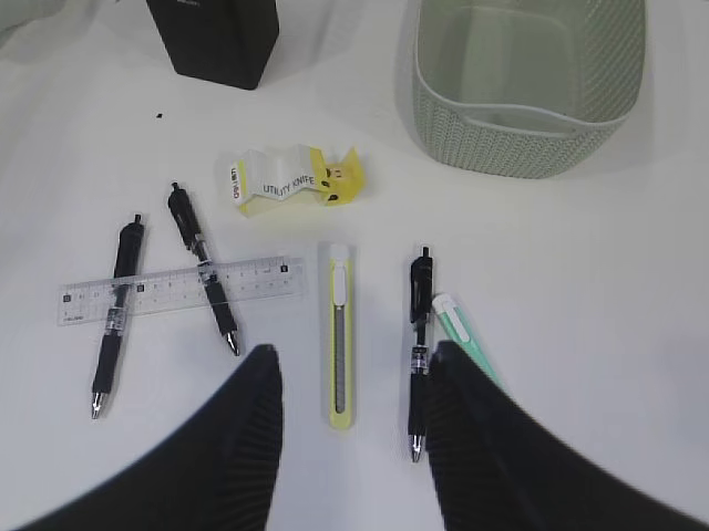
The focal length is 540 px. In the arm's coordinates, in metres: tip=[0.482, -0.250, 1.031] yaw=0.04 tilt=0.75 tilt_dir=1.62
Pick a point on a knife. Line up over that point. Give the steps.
Knife: pixel (340, 333)
Going straight down, the gripper lands at: (347, 404)
Error right in the picture ≈ -0.005 m
Error up in the picture ≈ 0.046 m
Picture right, in the arm's axes = (cos(yaw), sin(yaw)) = (cos(0.04), sin(0.04)) = (0.999, 0.040)
Picture up, in the arm's axes = (-sin(yaw), cos(yaw)) = (-0.040, 0.999)
Move = error right · picture right + error up · picture up = -0.005 · (0.999, 0.040) + 0.046 · (-0.040, 0.999) = (-0.007, 0.046) m
New position = tip + move = (0.482, -0.250) + (-0.007, 0.046) = (0.475, -0.204) m
Distance to move = √((-0.007)² + 0.046²) = 0.047 m
Lined up already (within 0.02 m)? 0.047 ≥ 0.02, so no
